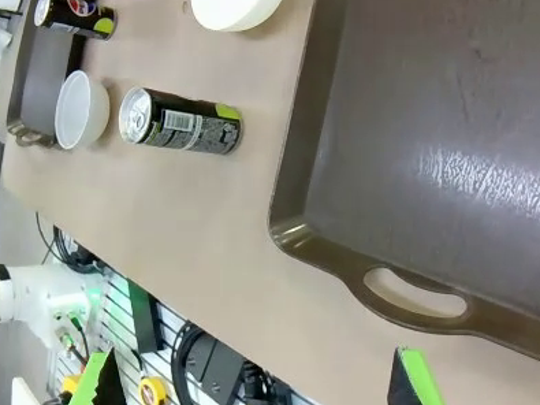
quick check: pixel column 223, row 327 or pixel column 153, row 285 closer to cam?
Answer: That would be pixel column 223, row 327.
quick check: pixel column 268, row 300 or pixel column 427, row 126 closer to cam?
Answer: That would be pixel column 427, row 126.
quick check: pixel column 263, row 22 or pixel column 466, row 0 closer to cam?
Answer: That would be pixel column 466, row 0.
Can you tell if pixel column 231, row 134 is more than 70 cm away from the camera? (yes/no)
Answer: no
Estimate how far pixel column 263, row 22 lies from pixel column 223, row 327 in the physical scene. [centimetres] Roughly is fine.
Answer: About 32 cm.
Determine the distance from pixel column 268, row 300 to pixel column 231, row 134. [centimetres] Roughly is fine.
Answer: 17 cm or so.
